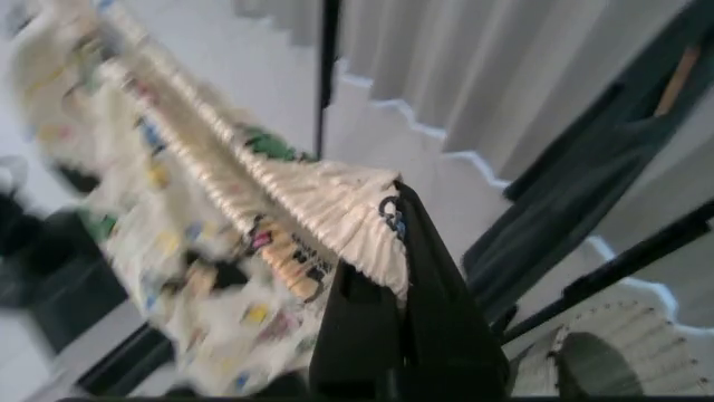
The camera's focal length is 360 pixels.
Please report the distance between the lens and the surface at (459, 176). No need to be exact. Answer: 147 centimetres.
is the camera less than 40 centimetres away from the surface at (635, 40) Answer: Nope.
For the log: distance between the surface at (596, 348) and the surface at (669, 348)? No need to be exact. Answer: 16 centimetres.
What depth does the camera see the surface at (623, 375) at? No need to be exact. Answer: 81 centimetres.
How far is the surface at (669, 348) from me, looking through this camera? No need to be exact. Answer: 72 centimetres.
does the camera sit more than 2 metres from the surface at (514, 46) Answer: Nope.
